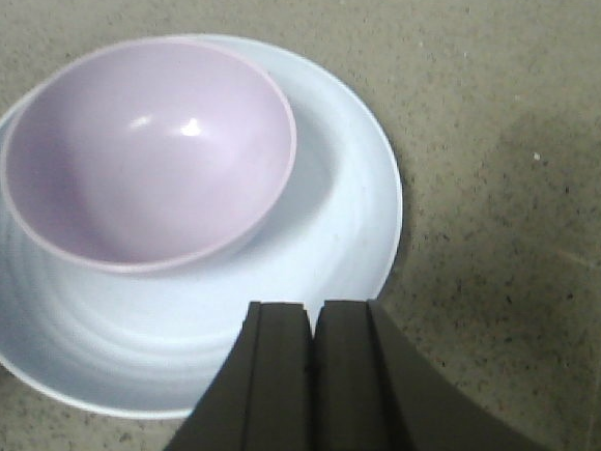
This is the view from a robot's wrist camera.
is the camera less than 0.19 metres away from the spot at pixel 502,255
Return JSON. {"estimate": false}
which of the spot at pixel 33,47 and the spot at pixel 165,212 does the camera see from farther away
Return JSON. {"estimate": "spot at pixel 33,47"}
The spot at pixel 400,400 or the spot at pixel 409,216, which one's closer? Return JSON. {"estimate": "spot at pixel 400,400"}
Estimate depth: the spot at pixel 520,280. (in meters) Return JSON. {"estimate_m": 0.277}
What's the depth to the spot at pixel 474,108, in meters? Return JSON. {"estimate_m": 0.334}
